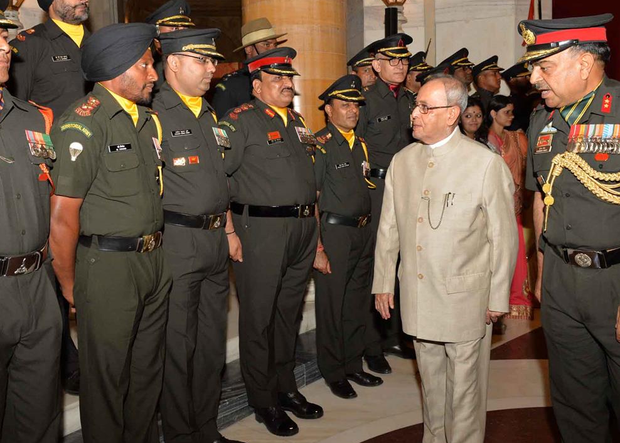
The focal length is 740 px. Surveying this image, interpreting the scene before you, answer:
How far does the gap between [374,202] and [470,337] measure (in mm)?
2055

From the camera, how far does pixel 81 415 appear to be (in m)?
2.96

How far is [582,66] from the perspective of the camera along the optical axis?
2.82 meters

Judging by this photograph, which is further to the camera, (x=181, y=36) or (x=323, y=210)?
(x=323, y=210)

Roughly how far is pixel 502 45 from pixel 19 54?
14.1 ft

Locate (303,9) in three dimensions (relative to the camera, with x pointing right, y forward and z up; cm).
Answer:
(-6, 614, 174)

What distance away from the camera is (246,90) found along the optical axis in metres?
5.36

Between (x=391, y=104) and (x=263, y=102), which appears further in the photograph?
(x=391, y=104)

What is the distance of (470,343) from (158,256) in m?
1.36

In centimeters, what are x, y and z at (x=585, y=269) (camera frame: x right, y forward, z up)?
(104, 283, -18)

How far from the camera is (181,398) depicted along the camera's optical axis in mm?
3468

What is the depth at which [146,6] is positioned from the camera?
16.2 metres

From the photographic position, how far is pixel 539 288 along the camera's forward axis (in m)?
3.10

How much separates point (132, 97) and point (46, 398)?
1239mm

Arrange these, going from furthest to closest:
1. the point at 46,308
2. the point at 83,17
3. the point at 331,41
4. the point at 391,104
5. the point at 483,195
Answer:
the point at 331,41 → the point at 391,104 → the point at 83,17 → the point at 483,195 → the point at 46,308

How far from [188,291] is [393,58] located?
8.63 feet

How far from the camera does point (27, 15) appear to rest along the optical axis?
511 cm

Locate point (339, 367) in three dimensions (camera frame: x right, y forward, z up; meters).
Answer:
(0.19, 4.72, -0.93)

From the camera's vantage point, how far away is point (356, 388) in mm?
4802

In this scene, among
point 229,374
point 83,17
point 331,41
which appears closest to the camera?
point 83,17

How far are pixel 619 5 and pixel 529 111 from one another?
1913 millimetres

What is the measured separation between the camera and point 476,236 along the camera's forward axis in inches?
123

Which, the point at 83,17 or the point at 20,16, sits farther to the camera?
the point at 20,16
